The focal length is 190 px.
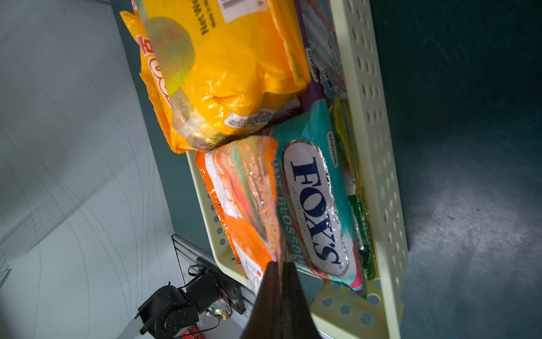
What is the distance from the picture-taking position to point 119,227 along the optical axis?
58.1 centimetres

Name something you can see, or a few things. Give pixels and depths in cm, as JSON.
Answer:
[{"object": "orange bag", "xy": [235, 199], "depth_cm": 11.9}]

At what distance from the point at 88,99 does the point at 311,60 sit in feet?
2.303

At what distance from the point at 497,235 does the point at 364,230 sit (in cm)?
8.3

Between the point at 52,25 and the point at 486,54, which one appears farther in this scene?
the point at 52,25

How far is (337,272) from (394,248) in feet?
0.137

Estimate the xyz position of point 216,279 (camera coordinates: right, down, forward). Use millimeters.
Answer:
(-140, 244, 436)

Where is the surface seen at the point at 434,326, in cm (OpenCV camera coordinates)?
(13.4, 12.9, 16.2)

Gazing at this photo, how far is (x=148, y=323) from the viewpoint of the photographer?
0.336m

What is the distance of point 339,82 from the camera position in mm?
131

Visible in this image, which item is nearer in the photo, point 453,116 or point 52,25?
point 453,116

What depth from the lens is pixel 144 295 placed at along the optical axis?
63.5 centimetres

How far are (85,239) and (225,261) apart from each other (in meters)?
0.557

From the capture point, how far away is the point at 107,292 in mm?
564

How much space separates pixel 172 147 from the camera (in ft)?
0.601

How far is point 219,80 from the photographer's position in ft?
0.326

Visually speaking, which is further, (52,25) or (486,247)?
(52,25)

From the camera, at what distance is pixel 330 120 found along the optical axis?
126mm
